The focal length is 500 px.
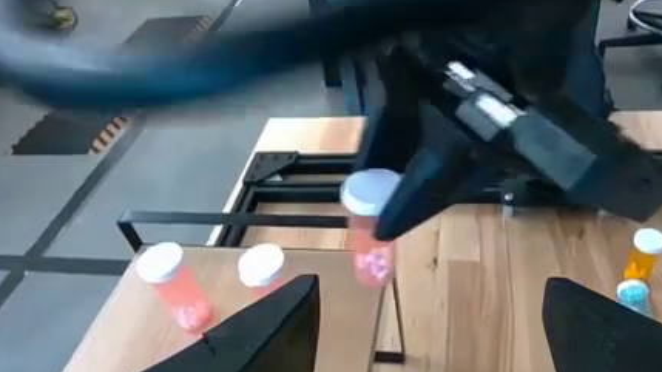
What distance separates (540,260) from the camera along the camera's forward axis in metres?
0.500

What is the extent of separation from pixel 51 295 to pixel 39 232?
39.0 centimetres

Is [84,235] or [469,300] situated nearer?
[469,300]

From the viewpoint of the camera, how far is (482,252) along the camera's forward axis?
0.523m

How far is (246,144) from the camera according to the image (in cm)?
230.4

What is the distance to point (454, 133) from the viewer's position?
0.241m

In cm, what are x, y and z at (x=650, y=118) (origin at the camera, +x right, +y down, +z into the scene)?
(43.5, -9.4, 63.5)

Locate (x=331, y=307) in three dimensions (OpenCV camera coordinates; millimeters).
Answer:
(1, 80, 327)

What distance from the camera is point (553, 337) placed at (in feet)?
0.313

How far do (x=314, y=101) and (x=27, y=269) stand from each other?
1.342 meters

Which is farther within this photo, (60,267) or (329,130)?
(60,267)

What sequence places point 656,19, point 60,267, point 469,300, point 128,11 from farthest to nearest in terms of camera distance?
point 128,11 → point 656,19 → point 60,267 → point 469,300

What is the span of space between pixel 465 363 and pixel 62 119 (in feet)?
9.300

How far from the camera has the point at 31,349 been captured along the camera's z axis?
1662mm

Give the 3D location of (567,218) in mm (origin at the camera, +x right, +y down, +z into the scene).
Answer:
(267, 36, 534)

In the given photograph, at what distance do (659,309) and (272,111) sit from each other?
2.154m

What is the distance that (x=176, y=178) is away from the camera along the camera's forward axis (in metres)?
2.221

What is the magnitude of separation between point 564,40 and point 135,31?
346.0cm

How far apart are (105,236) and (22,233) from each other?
0.374 metres

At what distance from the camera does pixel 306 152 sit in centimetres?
71.6

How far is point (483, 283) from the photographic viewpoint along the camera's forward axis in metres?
0.493

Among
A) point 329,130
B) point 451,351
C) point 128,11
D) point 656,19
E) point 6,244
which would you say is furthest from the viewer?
point 128,11

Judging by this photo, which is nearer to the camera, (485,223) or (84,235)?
(485,223)
